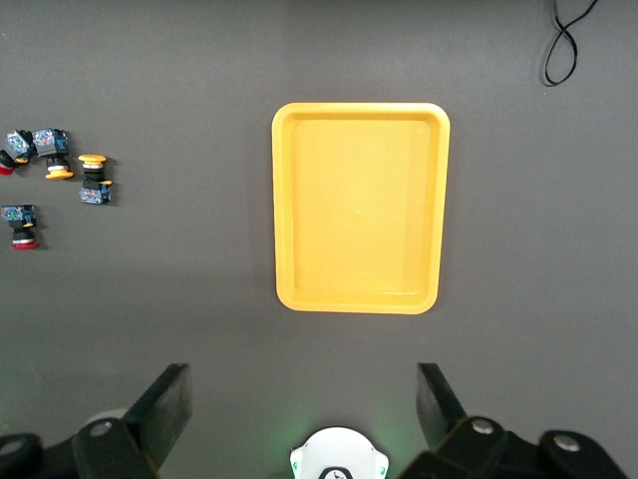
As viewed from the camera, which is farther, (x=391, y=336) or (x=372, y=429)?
(x=372, y=429)

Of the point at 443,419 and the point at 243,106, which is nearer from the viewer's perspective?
the point at 443,419

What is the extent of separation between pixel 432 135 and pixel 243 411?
609mm

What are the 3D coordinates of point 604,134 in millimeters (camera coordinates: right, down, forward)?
(427, -161, 577)

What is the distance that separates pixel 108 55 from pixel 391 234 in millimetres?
536

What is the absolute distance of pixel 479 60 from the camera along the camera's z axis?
0.567m

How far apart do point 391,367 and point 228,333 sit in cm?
30.3

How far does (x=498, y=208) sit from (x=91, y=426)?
0.626 m

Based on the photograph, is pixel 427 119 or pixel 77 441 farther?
pixel 427 119

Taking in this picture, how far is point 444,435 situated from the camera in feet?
0.373

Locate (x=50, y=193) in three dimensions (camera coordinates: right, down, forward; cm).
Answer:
(-47.7, -8.4, 67.1)

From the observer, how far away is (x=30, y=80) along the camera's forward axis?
24.69 inches

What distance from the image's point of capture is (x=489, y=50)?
1.846 feet

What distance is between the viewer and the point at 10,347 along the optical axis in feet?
2.471

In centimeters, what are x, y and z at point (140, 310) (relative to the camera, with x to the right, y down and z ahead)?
(-33.7, 12.9, 71.1)

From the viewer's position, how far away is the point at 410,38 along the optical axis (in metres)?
0.567

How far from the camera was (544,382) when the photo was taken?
2.236 ft

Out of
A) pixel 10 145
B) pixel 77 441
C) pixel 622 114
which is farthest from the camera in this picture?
pixel 10 145

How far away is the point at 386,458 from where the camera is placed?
2.428ft

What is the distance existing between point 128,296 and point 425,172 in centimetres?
57.0

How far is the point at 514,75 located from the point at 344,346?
0.517 metres

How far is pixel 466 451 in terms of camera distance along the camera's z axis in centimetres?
9.3

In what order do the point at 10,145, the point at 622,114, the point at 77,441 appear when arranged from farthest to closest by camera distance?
the point at 10,145 → the point at 622,114 → the point at 77,441
